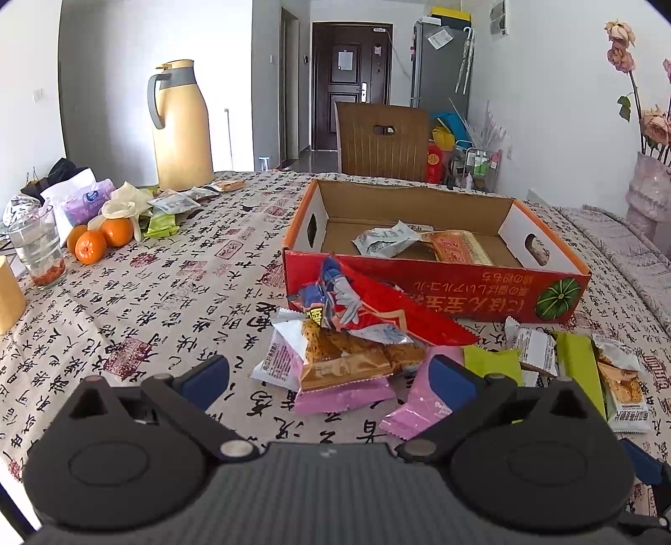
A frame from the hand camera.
[INFO] closest to lens, the wooden chair seen at (x=382, y=143) or the brown packet seen at (x=349, y=360): the brown packet
[INFO] depth at the silver packet seen at (x=386, y=239): 39.8 cm
[INFO] far object the red bag seen at (x=378, y=306) vs the red cardboard box seen at (x=436, y=289): the red cardboard box
[INFO] depth offset the surface at (x=202, y=213) relative to the orange packet seen at (x=457, y=247): 14.8 cm
[INFO] measured depth of the yellow thermos seen at (x=180, y=126): 55.8 cm
